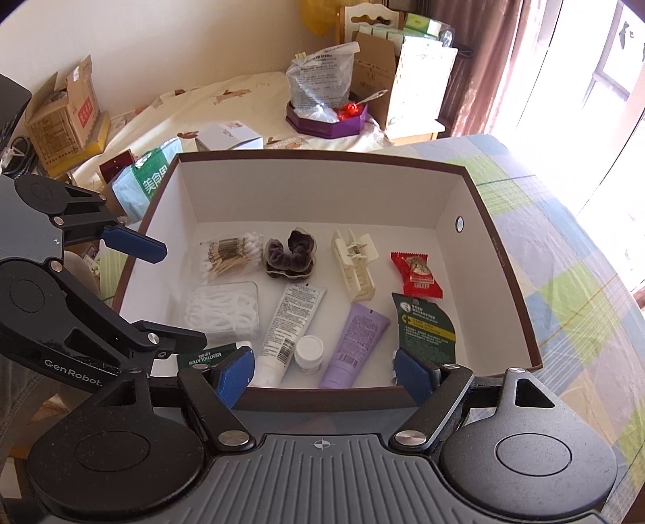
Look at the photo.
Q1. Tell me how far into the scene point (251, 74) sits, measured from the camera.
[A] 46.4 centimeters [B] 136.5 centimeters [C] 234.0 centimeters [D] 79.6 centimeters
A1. B

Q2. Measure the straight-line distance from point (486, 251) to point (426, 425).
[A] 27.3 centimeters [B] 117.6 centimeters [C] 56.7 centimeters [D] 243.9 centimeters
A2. A

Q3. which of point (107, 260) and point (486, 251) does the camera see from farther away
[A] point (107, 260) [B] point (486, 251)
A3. A

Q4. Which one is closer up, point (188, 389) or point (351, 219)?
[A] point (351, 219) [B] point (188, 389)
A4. B

